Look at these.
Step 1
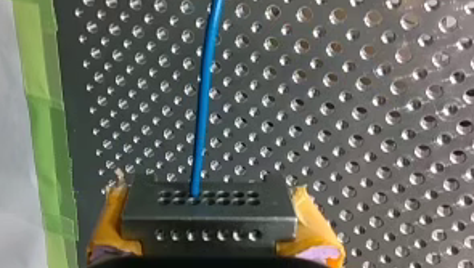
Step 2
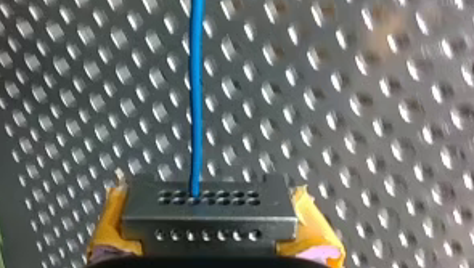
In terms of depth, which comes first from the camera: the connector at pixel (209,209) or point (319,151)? The connector at pixel (209,209)
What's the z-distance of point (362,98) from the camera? 217mm
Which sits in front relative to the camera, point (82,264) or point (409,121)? Point (409,121)
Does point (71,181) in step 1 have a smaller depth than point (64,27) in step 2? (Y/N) N
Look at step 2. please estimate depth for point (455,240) 235mm
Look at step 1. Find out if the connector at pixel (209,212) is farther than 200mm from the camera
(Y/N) N
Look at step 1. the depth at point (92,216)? 450mm
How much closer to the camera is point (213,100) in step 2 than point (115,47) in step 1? 118mm
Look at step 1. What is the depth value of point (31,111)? 421mm
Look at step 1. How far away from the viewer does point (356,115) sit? 322mm
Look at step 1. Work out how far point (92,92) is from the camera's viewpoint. 387mm
